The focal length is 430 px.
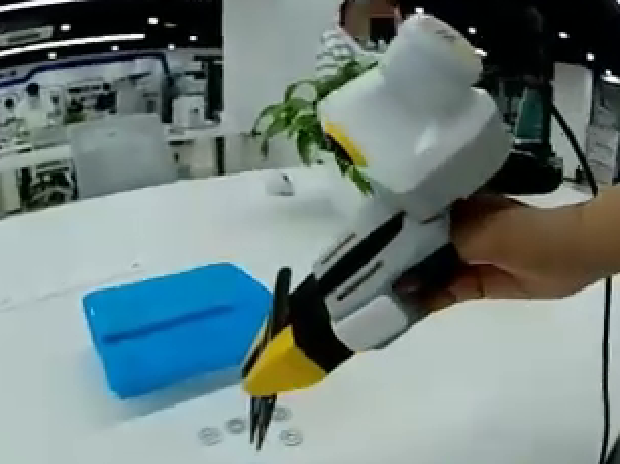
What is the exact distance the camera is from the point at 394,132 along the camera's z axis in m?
0.169

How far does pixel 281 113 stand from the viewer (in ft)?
2.676

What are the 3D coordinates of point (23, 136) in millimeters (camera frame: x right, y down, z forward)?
(-3225, -1252, 4025)

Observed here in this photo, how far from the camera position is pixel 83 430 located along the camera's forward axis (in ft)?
0.887

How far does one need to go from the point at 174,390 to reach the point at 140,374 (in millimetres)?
34

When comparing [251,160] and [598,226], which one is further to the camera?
[251,160]

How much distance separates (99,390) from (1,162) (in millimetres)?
2690

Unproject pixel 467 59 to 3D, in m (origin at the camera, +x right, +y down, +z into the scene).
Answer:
(0.065, -0.072, 0.157)

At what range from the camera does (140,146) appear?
70.31 inches

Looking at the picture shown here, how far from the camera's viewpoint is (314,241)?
2.277 ft

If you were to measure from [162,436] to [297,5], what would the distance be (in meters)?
3.233

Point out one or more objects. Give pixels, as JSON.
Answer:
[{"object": "tweezers", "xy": [261, 402]}]

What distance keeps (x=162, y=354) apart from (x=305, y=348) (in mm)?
181

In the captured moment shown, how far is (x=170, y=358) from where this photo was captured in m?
0.328

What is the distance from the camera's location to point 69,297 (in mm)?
486

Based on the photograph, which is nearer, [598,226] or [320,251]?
[598,226]

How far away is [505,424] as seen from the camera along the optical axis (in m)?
0.294

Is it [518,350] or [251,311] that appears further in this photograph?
[518,350]
